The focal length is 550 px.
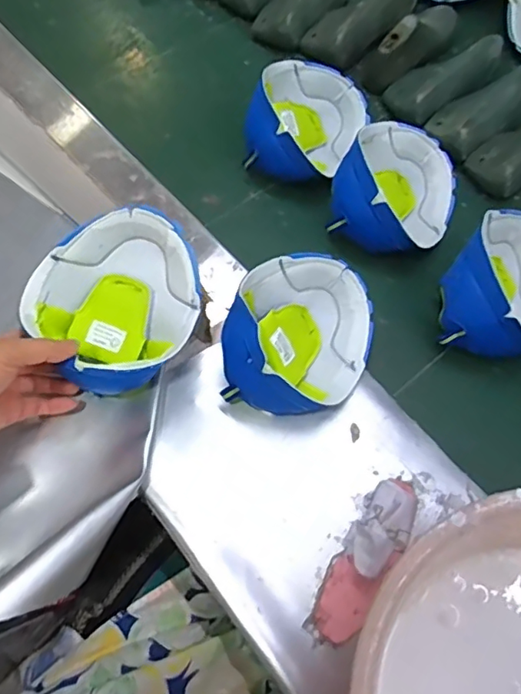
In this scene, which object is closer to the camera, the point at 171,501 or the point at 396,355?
the point at 171,501

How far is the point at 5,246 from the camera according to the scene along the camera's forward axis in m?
0.67

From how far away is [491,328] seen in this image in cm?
55.7

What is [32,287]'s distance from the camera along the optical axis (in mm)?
522

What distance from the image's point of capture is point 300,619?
47.3 centimetres

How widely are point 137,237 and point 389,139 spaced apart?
1.092ft

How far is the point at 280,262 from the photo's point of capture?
548mm

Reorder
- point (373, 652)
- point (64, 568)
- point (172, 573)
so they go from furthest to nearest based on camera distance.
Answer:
point (172, 573) → point (64, 568) → point (373, 652)

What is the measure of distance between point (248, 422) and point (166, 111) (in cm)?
49.8

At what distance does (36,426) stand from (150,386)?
11.8cm

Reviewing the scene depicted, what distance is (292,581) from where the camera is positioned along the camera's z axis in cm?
48.9

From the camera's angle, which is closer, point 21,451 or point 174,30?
point 21,451

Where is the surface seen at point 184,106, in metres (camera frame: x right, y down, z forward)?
(-0.110, -0.349, 0.796)

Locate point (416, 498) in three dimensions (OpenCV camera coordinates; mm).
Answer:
(147, 144, 520)

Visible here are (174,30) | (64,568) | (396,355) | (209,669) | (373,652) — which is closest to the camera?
(373,652)

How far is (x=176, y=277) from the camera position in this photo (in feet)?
1.80

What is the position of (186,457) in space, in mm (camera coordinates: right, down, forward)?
(-73, 108, 540)

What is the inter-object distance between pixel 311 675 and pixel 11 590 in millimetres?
249

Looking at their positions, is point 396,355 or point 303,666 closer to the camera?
point 303,666

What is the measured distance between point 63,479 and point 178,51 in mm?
674

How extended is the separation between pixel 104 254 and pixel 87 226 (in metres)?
0.03

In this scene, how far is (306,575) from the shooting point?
49.2 centimetres

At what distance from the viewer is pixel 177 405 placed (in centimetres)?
55.9
